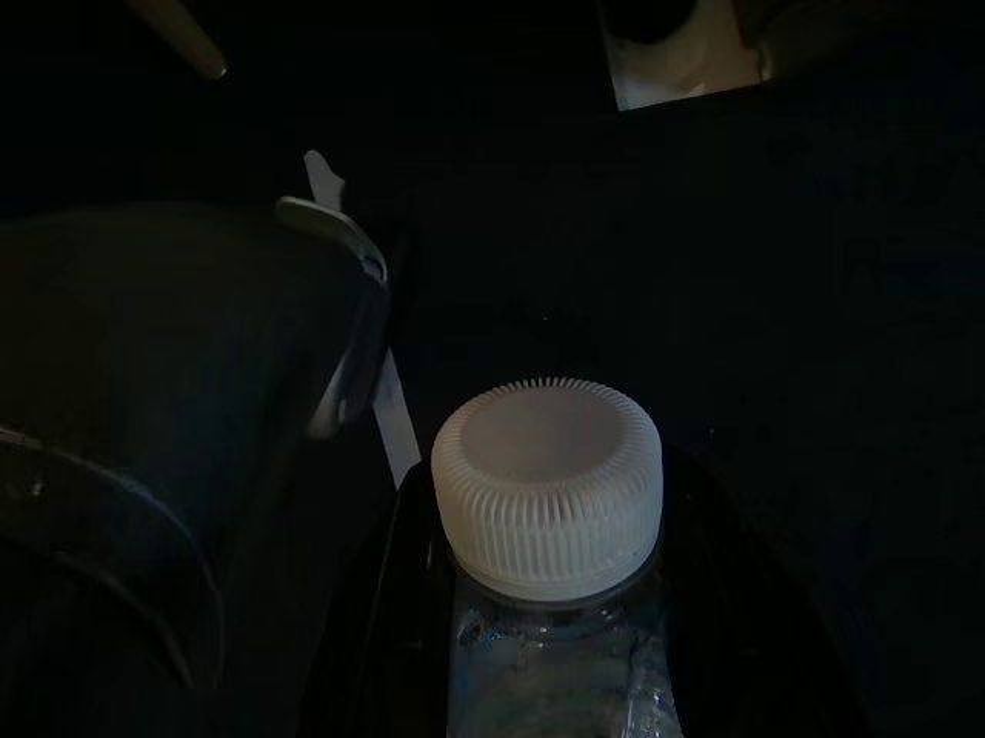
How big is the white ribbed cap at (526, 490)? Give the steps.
Actual span: about 2.6 cm
Opposite edges: (436, 490), (662, 490)
Span in the image = 662 - 436 = 226 px
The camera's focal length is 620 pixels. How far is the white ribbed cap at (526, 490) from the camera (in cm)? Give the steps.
Distance = focal length * actual span / span in the image = 620 * 2.6 / 226 = 7.1 cm
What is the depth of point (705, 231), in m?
0.629
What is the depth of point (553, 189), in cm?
60.3
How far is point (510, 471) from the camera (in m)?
0.069
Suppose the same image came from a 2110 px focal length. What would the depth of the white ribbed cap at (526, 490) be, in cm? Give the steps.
Distance = focal length * actual span / span in the image = 2110 * 2.6 / 226 = 24.3 cm
